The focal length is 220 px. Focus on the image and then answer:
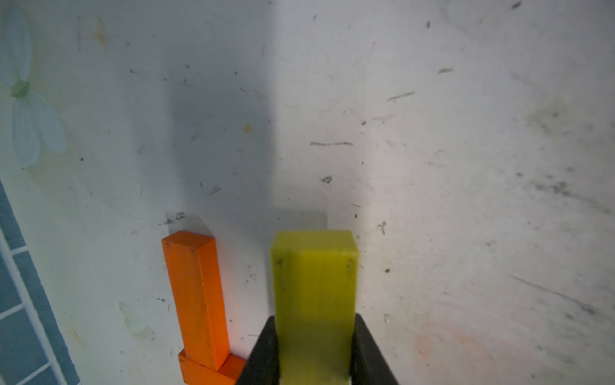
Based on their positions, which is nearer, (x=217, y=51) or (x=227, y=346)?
(x=217, y=51)

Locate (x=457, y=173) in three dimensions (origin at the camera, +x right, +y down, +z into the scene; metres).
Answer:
(0.056, -0.009, 0.082)

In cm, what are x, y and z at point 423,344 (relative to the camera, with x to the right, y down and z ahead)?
(5.6, 6.7, 10.7)

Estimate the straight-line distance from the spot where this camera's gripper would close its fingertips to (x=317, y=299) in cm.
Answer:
2.7

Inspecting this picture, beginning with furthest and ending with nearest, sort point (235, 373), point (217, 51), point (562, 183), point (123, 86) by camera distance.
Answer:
point (235, 373)
point (123, 86)
point (217, 51)
point (562, 183)

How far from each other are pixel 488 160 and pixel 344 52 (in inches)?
2.54

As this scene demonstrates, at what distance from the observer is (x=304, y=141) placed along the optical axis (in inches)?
3.85

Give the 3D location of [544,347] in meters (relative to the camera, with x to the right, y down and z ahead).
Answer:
(0.096, 0.057, 0.088)

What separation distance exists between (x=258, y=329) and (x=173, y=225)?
3.42 inches

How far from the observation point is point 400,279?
0.332ft

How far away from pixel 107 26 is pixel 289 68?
11.1 cm

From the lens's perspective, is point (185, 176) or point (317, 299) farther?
point (185, 176)

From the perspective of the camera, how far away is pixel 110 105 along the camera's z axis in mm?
133

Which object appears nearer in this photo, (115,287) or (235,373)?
(235,373)

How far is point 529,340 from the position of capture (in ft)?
0.294

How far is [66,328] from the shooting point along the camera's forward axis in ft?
0.882

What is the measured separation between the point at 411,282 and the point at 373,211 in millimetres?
36

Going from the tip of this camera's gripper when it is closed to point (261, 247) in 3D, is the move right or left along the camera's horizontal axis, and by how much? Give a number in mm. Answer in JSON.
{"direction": "left", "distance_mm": 29}

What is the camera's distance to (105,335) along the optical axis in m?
0.233

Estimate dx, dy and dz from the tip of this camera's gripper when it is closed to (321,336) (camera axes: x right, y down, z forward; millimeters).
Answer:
(3, -4, -16)

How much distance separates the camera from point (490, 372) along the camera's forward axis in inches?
3.91

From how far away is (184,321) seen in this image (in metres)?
0.148

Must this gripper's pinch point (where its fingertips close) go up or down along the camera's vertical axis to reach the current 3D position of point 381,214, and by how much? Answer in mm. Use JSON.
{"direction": "up", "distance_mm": 45}

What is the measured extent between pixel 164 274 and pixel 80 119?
11.5 cm

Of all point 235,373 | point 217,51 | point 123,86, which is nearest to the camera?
point 217,51

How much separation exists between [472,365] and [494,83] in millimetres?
114

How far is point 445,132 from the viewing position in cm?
7.9
